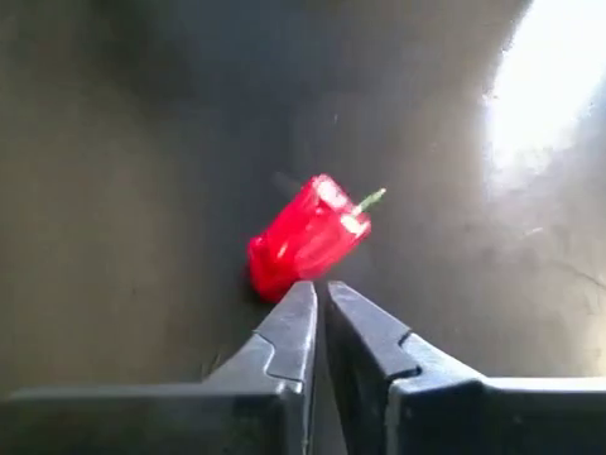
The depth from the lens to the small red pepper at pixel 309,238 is 4.3 inches.
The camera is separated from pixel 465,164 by 6.6 inches.
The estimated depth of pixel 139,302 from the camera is 4.6 inches.
